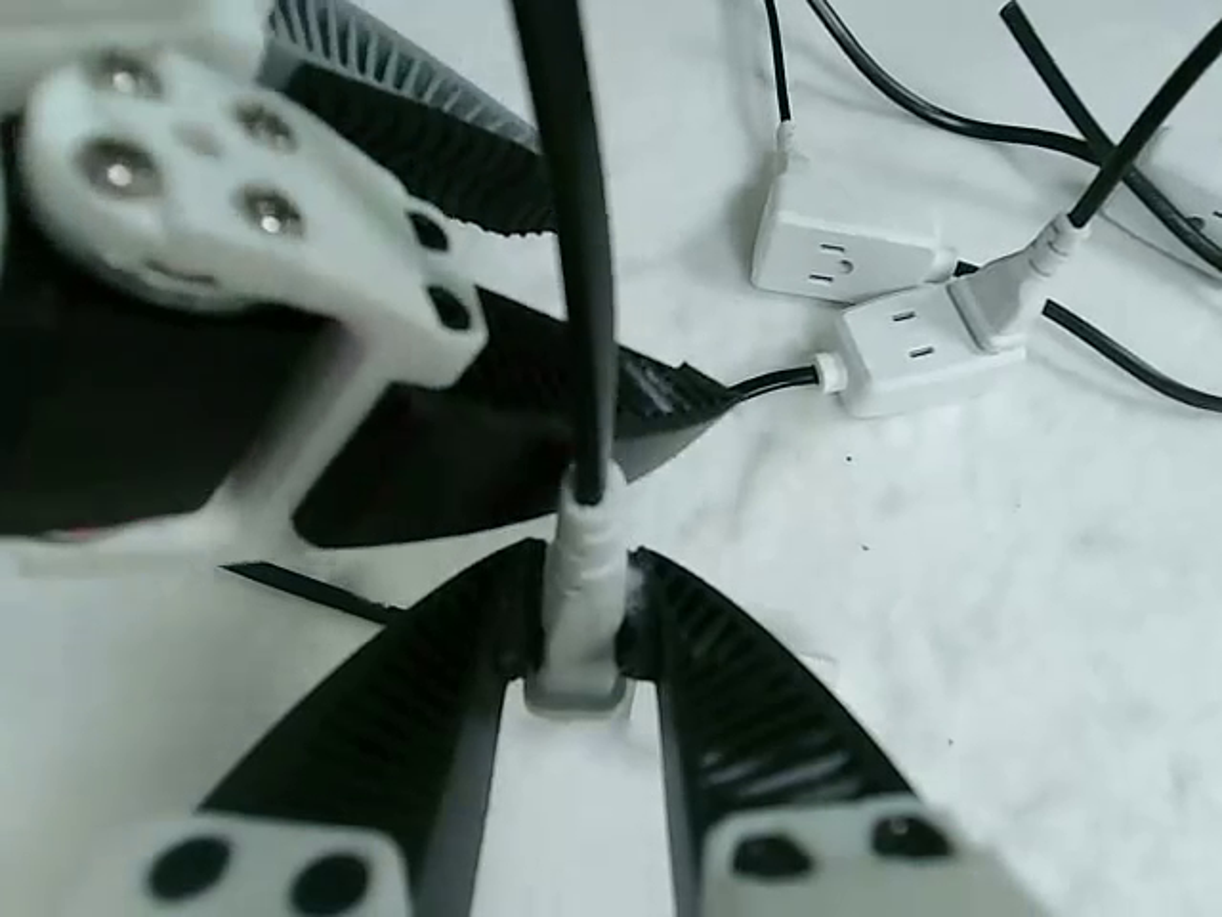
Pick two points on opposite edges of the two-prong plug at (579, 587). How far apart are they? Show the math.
Actual span: about 1.3 cm
Endpoints: (545, 583), (632, 594)
Apparent span = sqrt((632 - 545)^2 + (594 - 583)^2) = 88 px
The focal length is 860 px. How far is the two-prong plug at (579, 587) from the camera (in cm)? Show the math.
Distance = focal length * actual span / apparent span = 860 * 1.3 / 88 = 12.7 cm
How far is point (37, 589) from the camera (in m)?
0.219
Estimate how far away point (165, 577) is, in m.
0.222
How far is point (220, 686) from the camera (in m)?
0.211
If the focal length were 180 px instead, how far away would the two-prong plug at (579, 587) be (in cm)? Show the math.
Distance = focal length * actual span / apparent span = 180 * 1.3 / 88 = 2.7 cm
